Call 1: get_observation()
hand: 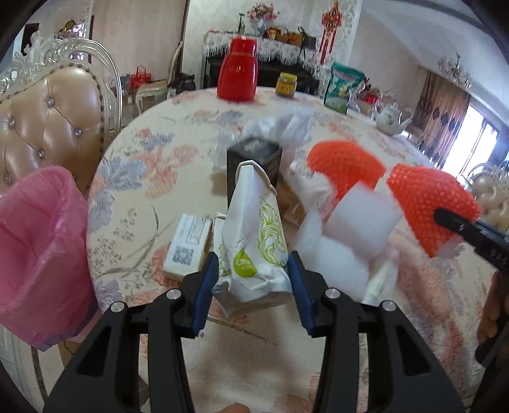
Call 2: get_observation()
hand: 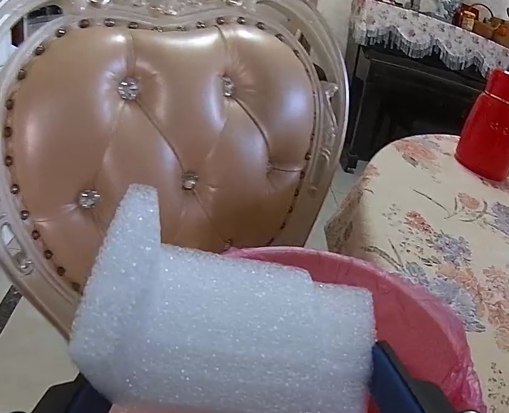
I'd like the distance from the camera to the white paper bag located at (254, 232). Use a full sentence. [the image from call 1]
The camera is separated from the white paper bag located at (254, 232) by 11.3 cm.
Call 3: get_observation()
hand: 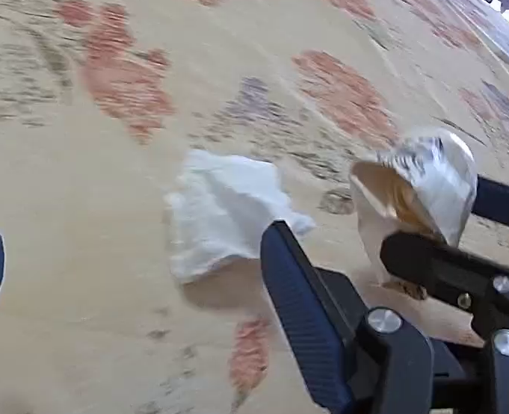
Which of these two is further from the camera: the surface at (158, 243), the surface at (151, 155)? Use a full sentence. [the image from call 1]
Given the surface at (158, 243) and the surface at (151, 155), the farther one from the lens is the surface at (151, 155).
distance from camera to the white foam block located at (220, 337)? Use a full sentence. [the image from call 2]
From where the picture was taken, the white foam block located at (220, 337) is about 9.5 cm away.
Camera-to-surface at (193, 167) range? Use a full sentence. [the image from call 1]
The depth of the surface at (193, 167) is 28.1 cm.
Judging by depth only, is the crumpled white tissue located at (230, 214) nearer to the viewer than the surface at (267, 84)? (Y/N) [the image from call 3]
Y
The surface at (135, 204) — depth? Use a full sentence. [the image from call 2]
The picture puts the surface at (135, 204) at a depth of 9.3 cm.
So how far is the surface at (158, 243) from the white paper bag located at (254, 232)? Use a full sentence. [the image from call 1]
The direct distance between the surface at (158, 243) and the white paper bag located at (254, 232) works out to 12.1 cm.
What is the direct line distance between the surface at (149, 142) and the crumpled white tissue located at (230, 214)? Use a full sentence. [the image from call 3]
From the surface at (149, 142) to the crumpled white tissue located at (230, 214) it is 7.5 cm.
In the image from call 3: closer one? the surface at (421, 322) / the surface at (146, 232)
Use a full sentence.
In the depth comparison of the surface at (421, 322) and the surface at (146, 232), the closer one is the surface at (146, 232).
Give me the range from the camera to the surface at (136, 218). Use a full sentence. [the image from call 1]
Looking through the camera, the surface at (136, 218) is about 19.8 cm away.
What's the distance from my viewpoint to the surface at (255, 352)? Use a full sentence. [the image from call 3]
In camera coordinates, the surface at (255, 352) has a depth of 19.0 cm.
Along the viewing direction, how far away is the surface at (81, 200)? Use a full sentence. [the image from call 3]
Seen from the camera, the surface at (81, 200) lies at a depth of 19.9 cm.
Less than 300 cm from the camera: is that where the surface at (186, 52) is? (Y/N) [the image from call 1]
Y
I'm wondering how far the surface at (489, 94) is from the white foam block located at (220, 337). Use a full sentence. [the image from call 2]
The Euclidean distance from the white foam block located at (220, 337) to the surface at (489, 94) measures 78.7 cm.
